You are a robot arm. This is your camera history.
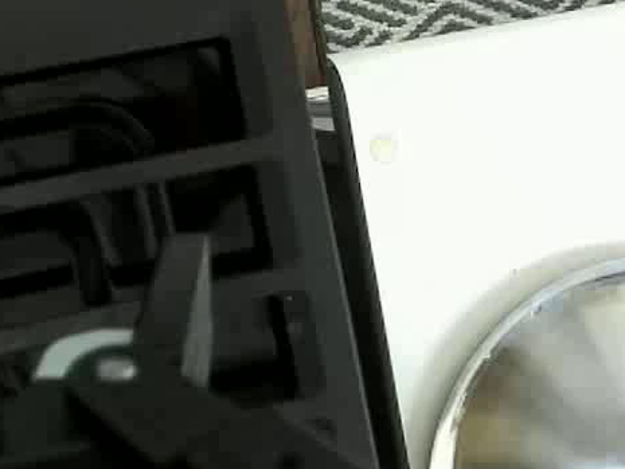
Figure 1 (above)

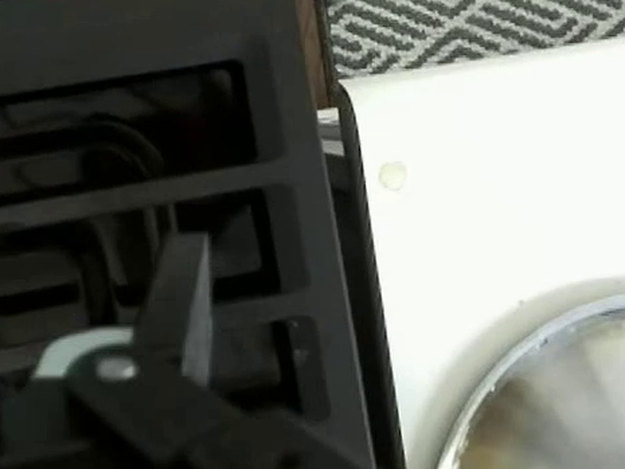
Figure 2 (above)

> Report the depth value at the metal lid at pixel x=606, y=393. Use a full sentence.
The camera sees the metal lid at pixel x=606, y=393 at a depth of 440 mm.
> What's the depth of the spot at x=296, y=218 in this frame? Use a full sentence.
The distance from the camera to the spot at x=296, y=218 is 379 mm.
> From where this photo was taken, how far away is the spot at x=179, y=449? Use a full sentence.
From the viewpoint of this photo, the spot at x=179, y=449 is 96 mm away.
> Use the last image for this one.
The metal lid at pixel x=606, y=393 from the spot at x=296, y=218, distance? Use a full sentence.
In the real scene, the metal lid at pixel x=606, y=393 and the spot at x=296, y=218 are separated by 166 mm, point to point.
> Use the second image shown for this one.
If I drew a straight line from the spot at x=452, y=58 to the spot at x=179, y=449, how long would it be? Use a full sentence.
As the crow flies, the spot at x=452, y=58 to the spot at x=179, y=449 is 1355 mm.
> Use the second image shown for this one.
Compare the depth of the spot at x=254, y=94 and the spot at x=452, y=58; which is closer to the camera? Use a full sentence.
Looking at the spot at x=254, y=94 and the spot at x=452, y=58, the camera sits closer to the spot at x=254, y=94.
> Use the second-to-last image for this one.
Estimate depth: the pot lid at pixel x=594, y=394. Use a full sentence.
From the look of it, the pot lid at pixel x=594, y=394 is 443 mm from the camera.
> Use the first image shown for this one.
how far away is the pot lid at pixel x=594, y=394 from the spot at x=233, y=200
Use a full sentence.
The 3D distance between the spot at x=233, y=200 and the pot lid at pixel x=594, y=394 comes to 183 mm.
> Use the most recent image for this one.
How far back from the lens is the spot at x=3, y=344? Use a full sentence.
The depth of the spot at x=3, y=344 is 415 mm.
